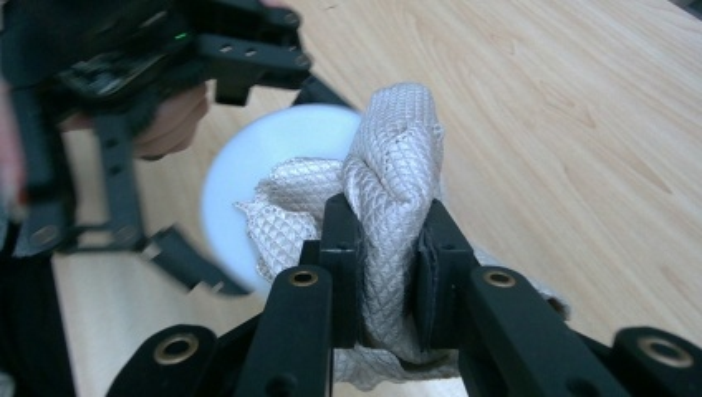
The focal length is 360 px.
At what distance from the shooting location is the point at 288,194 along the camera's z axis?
10.0 cm

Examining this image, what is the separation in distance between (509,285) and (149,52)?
0.142 meters

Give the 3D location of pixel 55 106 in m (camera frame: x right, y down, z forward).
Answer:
(-0.111, -0.035, 0.135)

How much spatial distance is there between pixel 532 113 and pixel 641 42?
0.149 metres

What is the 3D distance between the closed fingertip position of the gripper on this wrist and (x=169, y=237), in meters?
0.075

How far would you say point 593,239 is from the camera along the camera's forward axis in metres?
0.248

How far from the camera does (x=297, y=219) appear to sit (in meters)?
0.094

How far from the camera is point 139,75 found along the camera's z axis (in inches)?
5.16

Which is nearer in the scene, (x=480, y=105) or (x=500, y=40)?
(x=480, y=105)

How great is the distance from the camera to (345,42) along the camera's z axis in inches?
13.55

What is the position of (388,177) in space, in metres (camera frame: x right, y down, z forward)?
(0.009, -0.005, 0.085)

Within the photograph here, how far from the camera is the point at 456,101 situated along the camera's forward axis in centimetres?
30.7

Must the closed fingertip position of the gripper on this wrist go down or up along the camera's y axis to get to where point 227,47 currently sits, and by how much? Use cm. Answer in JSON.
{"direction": "up", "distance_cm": 7.1}

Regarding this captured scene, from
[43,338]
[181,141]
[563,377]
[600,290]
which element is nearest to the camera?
[563,377]

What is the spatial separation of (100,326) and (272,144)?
185 mm

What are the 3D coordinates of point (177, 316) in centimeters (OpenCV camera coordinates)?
(-11.0, 7.6, 22.9)

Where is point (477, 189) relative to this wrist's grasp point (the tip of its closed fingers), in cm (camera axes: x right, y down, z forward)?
(8.6, -1.3, 15.5)

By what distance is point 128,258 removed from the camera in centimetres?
24.7

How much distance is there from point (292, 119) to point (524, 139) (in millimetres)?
216

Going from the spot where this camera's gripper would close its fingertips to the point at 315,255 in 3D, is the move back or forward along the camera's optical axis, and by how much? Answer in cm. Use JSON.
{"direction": "back", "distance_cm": 3.1}

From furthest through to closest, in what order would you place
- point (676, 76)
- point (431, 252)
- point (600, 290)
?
point (676, 76) → point (600, 290) → point (431, 252)

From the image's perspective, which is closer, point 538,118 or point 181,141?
point 181,141

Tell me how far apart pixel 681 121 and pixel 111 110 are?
0.396m

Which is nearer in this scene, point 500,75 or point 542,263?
point 542,263

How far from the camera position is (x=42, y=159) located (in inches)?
4.53

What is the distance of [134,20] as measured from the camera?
11.9 centimetres

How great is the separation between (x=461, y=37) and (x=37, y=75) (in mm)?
329
